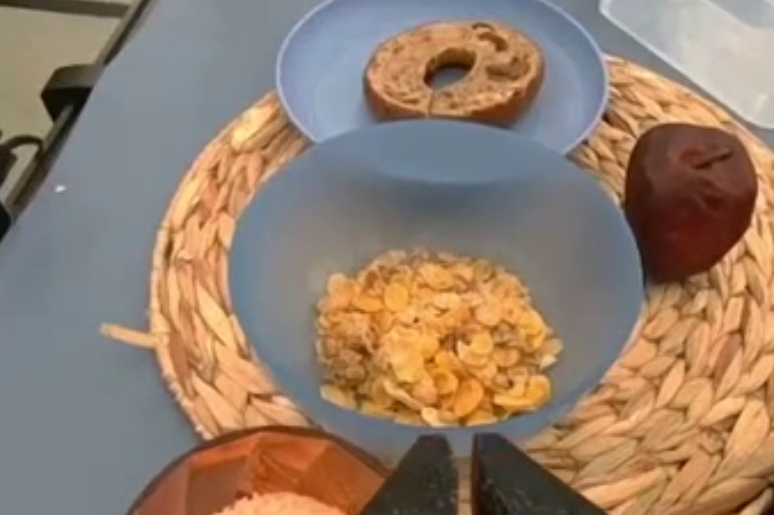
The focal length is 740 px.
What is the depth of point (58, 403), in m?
0.351
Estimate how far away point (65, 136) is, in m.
0.473
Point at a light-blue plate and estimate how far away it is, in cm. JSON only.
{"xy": [388, 8], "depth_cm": 48.2}
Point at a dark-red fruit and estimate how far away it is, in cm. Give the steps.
Pixel: (688, 175)
Endpoints: (667, 125), (714, 261)
Apparent span = sqrt((714 - 667)^2 + (261 - 125)^2) = 144 px
Actual span ≈ 6.8 cm
Depth = focal length * actual span / apparent span = 740 * 6.8 / 144 = 34.9 cm
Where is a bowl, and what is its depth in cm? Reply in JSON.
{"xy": [417, 184], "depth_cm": 37.8}
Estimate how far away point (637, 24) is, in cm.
51.6
